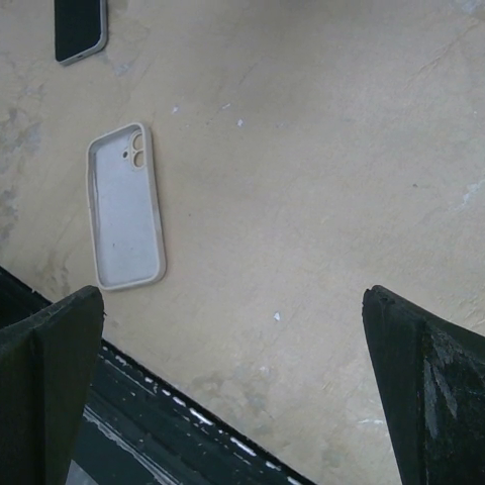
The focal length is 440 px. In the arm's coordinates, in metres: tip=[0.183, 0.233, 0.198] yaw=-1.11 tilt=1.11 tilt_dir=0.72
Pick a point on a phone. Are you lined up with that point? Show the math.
Phone: at (73, 20)
Where the gripper would land if lowered vertically: (358, 305)
Gap right in the image ≈ -0.283 m
Gap up in the image ≈ 0.308 m
Image right, in the arm's axes = (cos(yaw), sin(yaw)) = (cos(-1.11), sin(-1.11)) = (0.445, -0.896)
Image up, in the arm's axes = (-sin(yaw), cos(yaw)) = (0.896, 0.445)
Move = gap right * image right + gap up * image up = -0.283 * (0.445, -0.896) + 0.308 * (0.896, 0.445) = (0.150, 0.391) m
Goal = tip + move = (0.183, 0.233) + (0.150, 0.391) = (0.333, 0.624) m
Distance to move = sqrt(0.150^2 + 0.391^2) = 0.419 m
Lined up (within 0.02 m)? 0.419 >= 0.02, so no
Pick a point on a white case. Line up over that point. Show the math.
White case: at (120, 172)
Where the gripper would land if lowered vertically: (358, 305)
Gap right in the image ≈ -0.219 m
Gap up in the image ≈ 0.131 m
Image right, in the arm's axes = (cos(yaw), sin(yaw)) = (cos(-1.11), sin(-1.11)) = (0.445, -0.896)
Image up, in the arm's axes = (-sin(yaw), cos(yaw)) = (0.896, 0.445)
Move = gap right * image right + gap up * image up = -0.219 * (0.445, -0.896) + 0.131 * (0.896, 0.445) = (0.020, 0.255) m
Goal = tip + move = (0.183, 0.233) + (0.020, 0.255) = (0.203, 0.488) m
Distance to move = sqrt(0.020^2 + 0.255^2) = 0.256 m
Lined up before moving (within 0.02 m)? 0.256 >= 0.02, so no
